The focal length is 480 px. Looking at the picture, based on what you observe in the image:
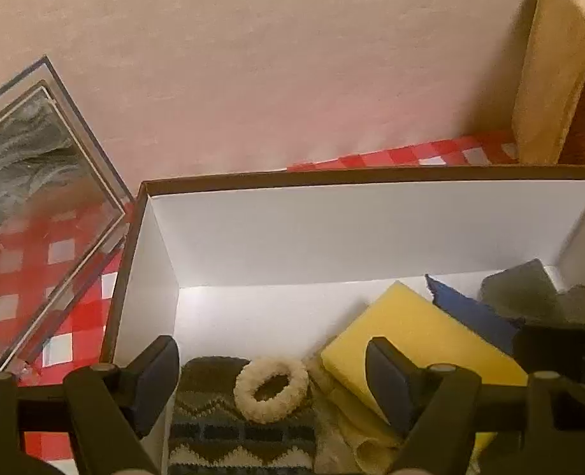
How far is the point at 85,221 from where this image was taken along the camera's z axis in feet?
1.231

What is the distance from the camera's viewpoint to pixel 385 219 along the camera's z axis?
329 millimetres

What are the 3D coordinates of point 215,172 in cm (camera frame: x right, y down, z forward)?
(-7.9, -6.7, 48.0)

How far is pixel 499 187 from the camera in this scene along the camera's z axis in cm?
30.9

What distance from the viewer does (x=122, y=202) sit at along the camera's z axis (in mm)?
410

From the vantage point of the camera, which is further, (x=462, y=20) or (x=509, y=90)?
(x=509, y=90)

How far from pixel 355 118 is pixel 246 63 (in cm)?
13.1

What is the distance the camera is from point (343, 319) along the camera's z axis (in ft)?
1.178

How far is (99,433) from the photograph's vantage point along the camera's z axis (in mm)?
72

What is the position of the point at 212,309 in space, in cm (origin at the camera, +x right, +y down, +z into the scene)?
(-6.3, 5.7, 36.7)

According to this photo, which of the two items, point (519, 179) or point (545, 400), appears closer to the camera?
point (545, 400)

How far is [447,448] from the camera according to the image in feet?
0.225

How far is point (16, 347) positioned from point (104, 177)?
0.537ft

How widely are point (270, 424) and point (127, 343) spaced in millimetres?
102

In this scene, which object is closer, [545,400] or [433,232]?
[545,400]

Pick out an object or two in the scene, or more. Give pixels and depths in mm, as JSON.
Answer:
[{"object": "grey cloth", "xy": [529, 281], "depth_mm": 348}, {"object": "blue cloth", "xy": [462, 310], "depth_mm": 283}, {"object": "open box", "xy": [351, 233], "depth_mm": 338}, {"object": "fluffy cream scrunchie", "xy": [271, 388], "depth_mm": 296}, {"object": "yellow sponge", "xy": [415, 335], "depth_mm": 270}, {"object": "red-and-white checked tablecloth", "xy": [81, 333], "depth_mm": 353}]

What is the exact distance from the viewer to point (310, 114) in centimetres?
46.0

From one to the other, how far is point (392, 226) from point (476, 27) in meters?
0.254
